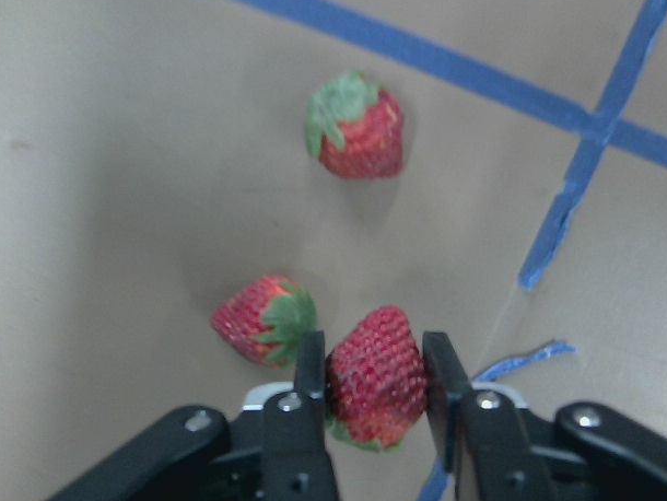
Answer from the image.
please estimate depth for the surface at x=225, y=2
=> Approx. 19.7 cm
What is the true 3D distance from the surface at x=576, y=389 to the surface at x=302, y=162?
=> Approx. 16.1 cm
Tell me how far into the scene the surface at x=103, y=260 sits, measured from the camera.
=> Approx. 21.4 cm
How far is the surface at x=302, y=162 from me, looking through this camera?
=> Approx. 21.1 cm
